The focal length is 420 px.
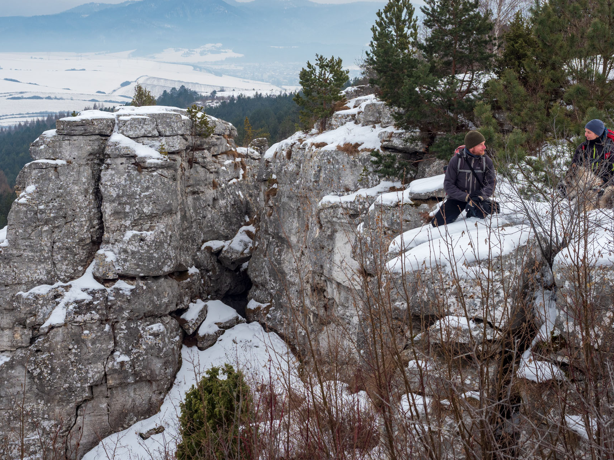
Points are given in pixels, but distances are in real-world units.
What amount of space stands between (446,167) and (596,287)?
155 inches

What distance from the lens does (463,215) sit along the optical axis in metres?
8.64

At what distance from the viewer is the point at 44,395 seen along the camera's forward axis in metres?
16.1

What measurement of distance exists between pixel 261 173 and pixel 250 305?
6.79 m

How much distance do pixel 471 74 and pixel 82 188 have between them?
1561cm

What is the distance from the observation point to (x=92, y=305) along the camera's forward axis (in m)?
16.8

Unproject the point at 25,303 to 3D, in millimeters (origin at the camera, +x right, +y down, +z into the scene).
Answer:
(-11244, 2939, 16556)

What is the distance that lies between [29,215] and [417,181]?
50.3 feet

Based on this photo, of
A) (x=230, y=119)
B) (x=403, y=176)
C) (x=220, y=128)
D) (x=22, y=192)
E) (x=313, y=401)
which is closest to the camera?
(x=313, y=401)

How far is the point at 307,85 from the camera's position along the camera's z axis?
62.4ft

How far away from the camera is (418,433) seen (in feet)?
12.4

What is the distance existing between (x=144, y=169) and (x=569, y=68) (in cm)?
1539

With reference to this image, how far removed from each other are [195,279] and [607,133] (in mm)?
17363

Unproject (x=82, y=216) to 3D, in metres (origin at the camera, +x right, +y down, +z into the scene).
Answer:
(-9.45, -0.57, 17.48)

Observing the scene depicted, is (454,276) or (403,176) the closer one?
(454,276)

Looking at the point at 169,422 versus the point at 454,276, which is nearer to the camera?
the point at 454,276

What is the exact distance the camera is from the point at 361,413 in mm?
6425

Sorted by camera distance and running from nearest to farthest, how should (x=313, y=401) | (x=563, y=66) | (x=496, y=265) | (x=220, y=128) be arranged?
(x=313, y=401) < (x=496, y=265) < (x=563, y=66) < (x=220, y=128)

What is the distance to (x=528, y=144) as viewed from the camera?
408 inches

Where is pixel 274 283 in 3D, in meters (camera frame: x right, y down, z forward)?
(-1.61, 2.62, 20.60)

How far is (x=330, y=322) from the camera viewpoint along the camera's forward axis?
655 inches

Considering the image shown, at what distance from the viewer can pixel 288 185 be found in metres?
18.9
